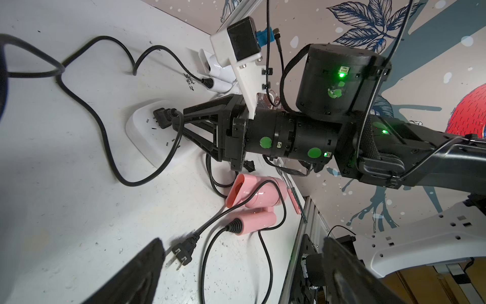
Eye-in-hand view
What is the projected distance from the fingertips to the pink blow dryer at (x=262, y=219) along the approach direction (inches)? Number only.
7.6
In the end effector frame, what up/down move lines me up with the plug at (x=183, y=250) (inches)? Number only. Positive means down.
+4.9
tcp to the plug at (x=183, y=250) along the approach axis, how far
(Unit: inches) Number only.
3.2
How far to the left or right of where the gripper is pointing is the plug at (x=183, y=250) (inches)? Number only. Use signs: + is left.
+3.0
